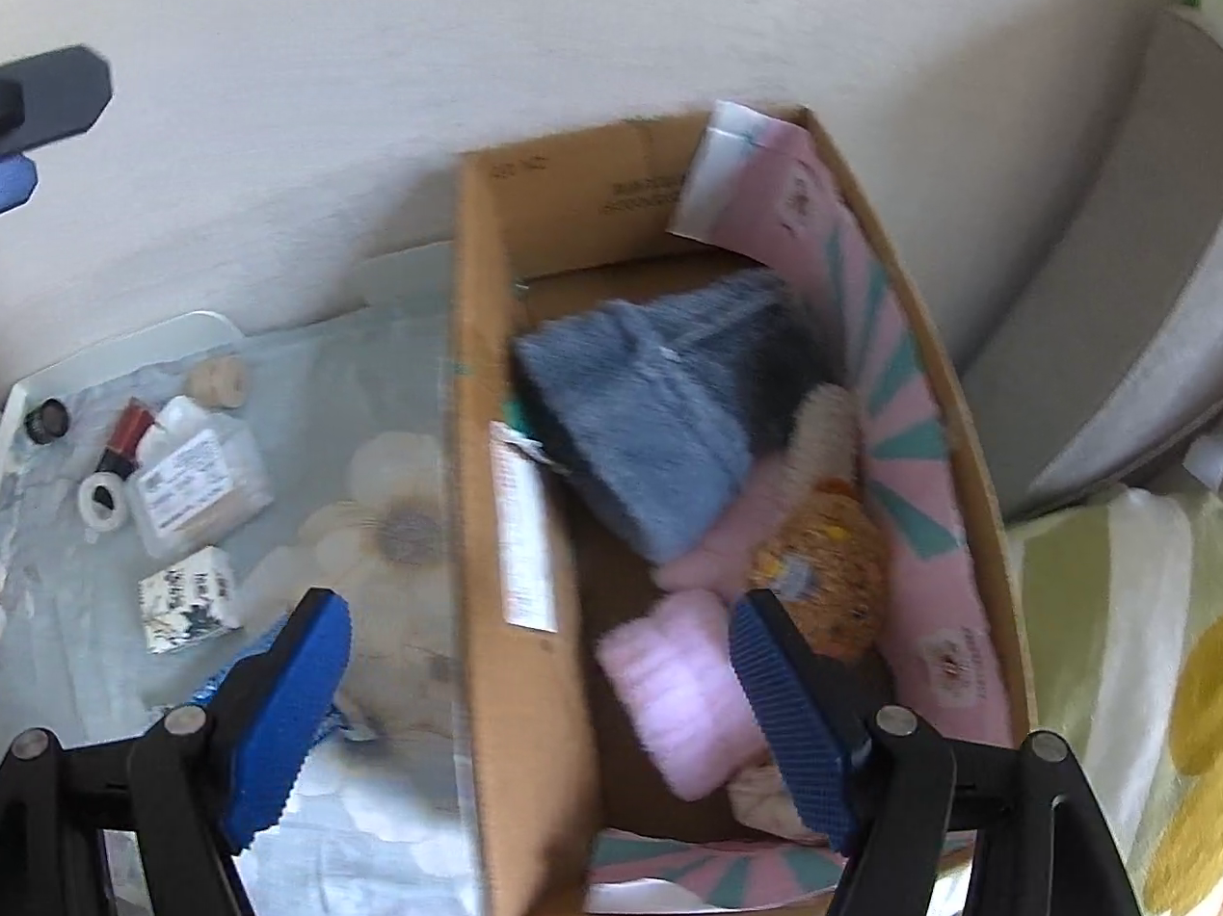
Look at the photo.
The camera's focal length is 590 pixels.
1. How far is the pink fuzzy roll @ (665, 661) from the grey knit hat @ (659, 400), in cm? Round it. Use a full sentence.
The distance of the pink fuzzy roll @ (665, 661) from the grey knit hat @ (659, 400) is about 9 cm.
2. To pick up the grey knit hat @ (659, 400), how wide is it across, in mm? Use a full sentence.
The true width of the grey knit hat @ (659, 400) is 77 mm.
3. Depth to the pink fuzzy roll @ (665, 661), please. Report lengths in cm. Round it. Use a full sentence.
The distance from the camera to the pink fuzzy roll @ (665, 661) is 18 cm.
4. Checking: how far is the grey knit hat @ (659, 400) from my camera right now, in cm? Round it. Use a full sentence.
In this image, the depth of the grey knit hat @ (659, 400) is roughly 19 cm.
